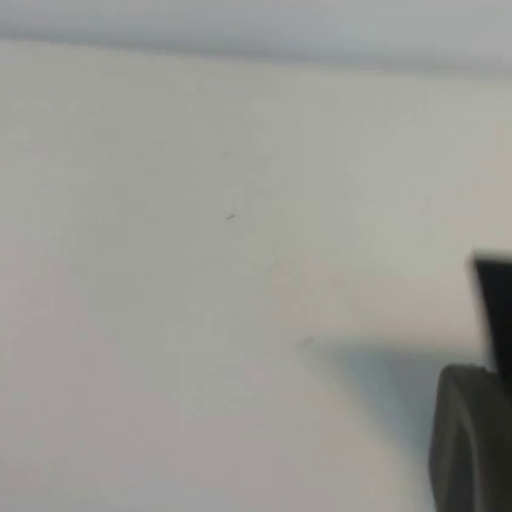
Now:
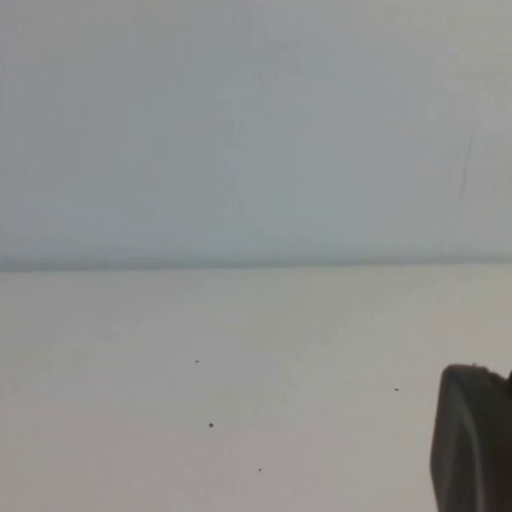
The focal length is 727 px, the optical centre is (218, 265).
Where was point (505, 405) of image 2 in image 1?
on the gripper
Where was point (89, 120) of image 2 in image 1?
out of view
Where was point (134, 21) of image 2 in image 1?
out of view
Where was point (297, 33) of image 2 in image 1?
out of view
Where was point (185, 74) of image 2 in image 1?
out of view
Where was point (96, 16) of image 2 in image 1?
out of view
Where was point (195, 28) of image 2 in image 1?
out of view
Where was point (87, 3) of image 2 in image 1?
out of view
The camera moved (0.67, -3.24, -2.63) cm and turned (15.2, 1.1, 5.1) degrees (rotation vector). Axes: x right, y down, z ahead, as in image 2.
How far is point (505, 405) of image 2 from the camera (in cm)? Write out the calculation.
Match in image 1: it moves with the camera, so can't triangulate
Depth: about 9.4 cm
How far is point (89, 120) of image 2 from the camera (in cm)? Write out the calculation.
Match in image 1: out of view, so can't triangulate
Depth: about 66.8 cm
